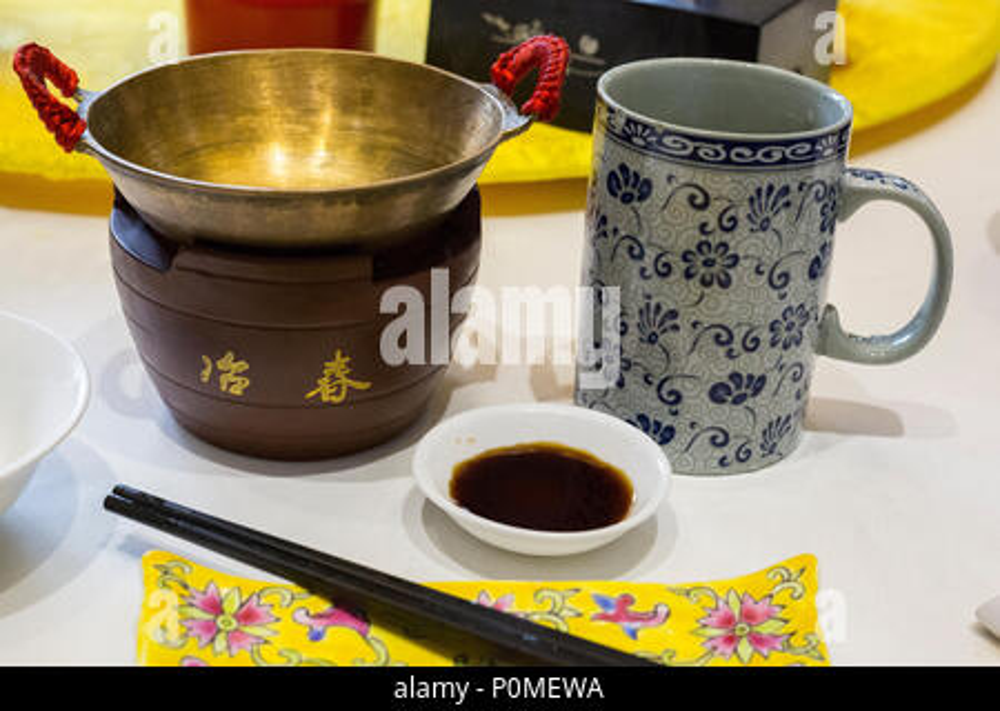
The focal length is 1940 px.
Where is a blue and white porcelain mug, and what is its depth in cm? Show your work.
Location: (727, 252)
Opposite edges: (723, 61), (736, 469)
Apparent size = √((736 - 723)² + (469 - 61)²) = 408 px
Physical size ≈ 13.3 cm
Depth = focal length · physical size / apparent size = 1940 · 13.3 / 408 = 63.2 cm
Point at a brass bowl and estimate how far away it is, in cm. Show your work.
Location: (292, 145)
Opposite edges: (74, 145), (518, 132)
Apparent size = √((518 - 74)² + (145 - 132)²) = 444 px
Physical size ≈ 15.7 cm
Depth = focal length · physical size / apparent size = 1940 · 15.7 / 444 = 68.6 cm
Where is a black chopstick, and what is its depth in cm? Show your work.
Location: (367, 585)
Opposite edges: (105, 501), (652, 665)
Apparent size = √((652 - 105)² + (665 - 501)²) = 571 px
Physical size ≈ 16.9 cm
Depth = focal length · physical size / apparent size = 1940 · 16.9 / 571 = 57.4 cm
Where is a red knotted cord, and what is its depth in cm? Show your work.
Location: (41, 96)
Opposite edges: (27, 45), (74, 145)
Apparent size = √((74 - 27)² + (145 - 45)²) = 110 px
Physical size ≈ 3.5 cm
Depth = focal length · physical size / apparent size = 1940 · 3.5 / 110 = 61.7 cm
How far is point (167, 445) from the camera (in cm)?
65.9
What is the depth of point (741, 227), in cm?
61.2
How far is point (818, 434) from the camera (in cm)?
68.6
